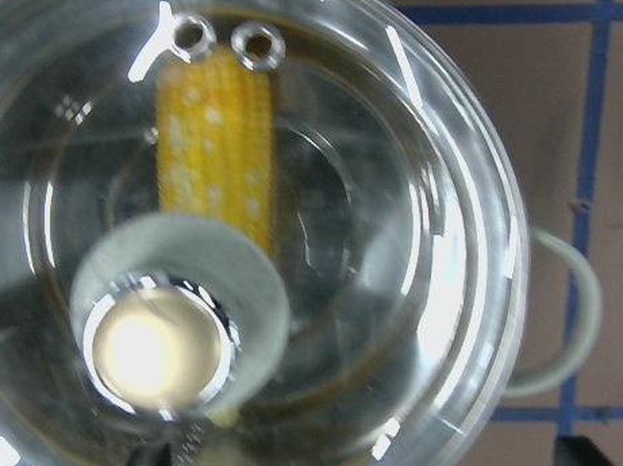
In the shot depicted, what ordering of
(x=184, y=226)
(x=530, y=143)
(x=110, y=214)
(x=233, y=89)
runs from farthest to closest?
(x=530, y=143)
(x=110, y=214)
(x=233, y=89)
(x=184, y=226)

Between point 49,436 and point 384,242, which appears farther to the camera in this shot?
point 384,242

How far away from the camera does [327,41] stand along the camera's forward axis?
0.757ft

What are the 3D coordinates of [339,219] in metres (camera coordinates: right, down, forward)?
(0.015, -0.007, 0.328)

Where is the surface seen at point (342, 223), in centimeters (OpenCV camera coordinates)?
(1.6, -0.5, 32.8)

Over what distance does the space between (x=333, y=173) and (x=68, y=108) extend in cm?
12.9

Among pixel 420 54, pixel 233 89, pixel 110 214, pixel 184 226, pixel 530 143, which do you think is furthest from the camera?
pixel 530 143

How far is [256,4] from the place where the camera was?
0.224 m

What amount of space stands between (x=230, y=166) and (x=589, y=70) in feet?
0.695

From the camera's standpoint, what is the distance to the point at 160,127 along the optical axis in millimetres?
269

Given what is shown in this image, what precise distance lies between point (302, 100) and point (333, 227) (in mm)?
68

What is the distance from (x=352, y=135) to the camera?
1.026 feet

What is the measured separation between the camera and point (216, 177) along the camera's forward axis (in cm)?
26.3

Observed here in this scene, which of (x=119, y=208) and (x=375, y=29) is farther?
(x=119, y=208)

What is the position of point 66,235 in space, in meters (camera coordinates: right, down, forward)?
(-0.123, 0.001, 0.316)

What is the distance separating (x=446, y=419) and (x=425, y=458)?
0.018 m

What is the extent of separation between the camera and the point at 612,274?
1.208ft

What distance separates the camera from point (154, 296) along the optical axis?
17.3 cm

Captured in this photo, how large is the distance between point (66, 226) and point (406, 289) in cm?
17.4

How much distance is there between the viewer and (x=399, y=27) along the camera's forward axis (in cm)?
21.5

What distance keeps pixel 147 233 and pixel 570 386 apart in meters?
0.297

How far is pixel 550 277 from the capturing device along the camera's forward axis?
1.213 feet

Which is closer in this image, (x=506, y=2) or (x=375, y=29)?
(x=375, y=29)
